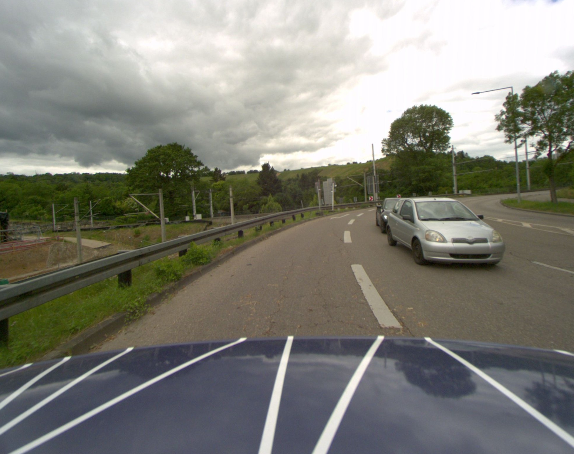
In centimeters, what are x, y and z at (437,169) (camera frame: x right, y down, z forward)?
(3835, -1477, 6657)

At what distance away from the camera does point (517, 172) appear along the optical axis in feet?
80.7

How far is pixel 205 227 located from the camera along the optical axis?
1943 inches

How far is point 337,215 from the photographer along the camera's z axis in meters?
23.3

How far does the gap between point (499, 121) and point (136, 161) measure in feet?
231

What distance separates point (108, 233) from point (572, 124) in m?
63.5

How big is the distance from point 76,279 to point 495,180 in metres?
81.4

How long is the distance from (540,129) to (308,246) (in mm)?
19503

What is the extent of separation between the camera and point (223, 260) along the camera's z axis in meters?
7.24

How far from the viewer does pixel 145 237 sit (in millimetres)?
47945

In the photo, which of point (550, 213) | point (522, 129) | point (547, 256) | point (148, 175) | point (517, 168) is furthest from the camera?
point (148, 175)

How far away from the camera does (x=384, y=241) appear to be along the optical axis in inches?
397

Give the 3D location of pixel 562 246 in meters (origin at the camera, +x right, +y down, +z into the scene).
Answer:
(8.57, 0.59, 8.25)

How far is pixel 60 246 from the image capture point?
40.7 m

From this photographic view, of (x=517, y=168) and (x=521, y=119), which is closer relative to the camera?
(x=521, y=119)

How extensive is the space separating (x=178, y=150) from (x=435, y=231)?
235 feet

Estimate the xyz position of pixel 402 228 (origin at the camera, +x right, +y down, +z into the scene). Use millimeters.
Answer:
(3046, 24, 7023)

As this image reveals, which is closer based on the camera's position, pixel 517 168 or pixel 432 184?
pixel 517 168

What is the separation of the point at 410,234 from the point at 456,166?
62.1 m

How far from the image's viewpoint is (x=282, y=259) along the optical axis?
7776 mm

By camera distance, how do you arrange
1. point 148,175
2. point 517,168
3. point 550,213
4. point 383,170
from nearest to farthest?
point 550,213 → point 517,168 → point 148,175 → point 383,170

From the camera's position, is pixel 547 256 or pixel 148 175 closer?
pixel 547 256

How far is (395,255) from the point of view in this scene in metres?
7.85
